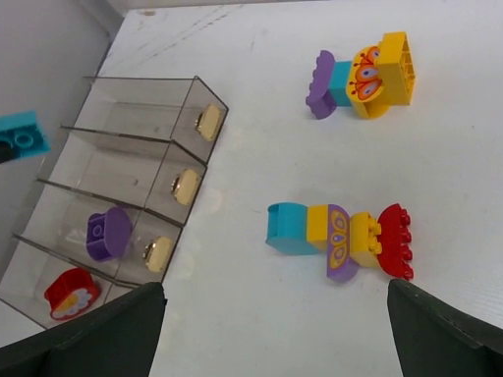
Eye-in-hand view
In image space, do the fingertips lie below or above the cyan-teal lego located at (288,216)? below
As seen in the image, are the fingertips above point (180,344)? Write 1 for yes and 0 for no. 1
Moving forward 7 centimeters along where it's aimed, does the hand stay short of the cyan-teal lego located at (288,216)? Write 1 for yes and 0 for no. 1
